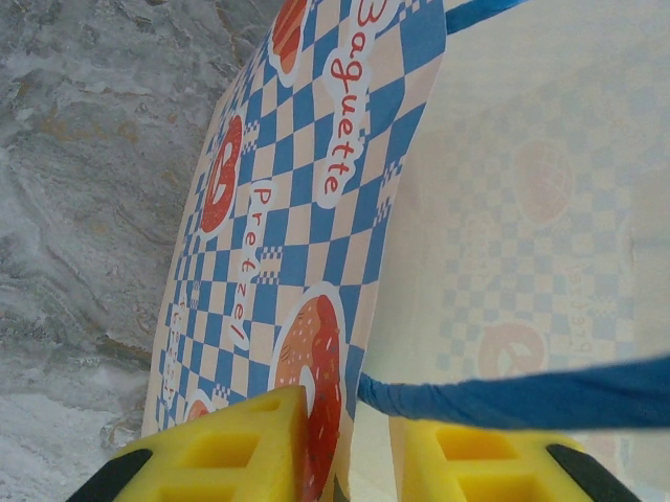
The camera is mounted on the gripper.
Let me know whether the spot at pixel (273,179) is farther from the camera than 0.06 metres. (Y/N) Y
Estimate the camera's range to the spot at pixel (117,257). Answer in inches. 11.4 inches
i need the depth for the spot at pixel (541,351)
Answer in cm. 23.9 centimetres
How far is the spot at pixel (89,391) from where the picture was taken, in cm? 27.6 centimetres
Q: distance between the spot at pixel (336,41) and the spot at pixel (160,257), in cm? 24.1 centimetres
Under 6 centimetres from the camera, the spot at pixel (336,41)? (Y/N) N
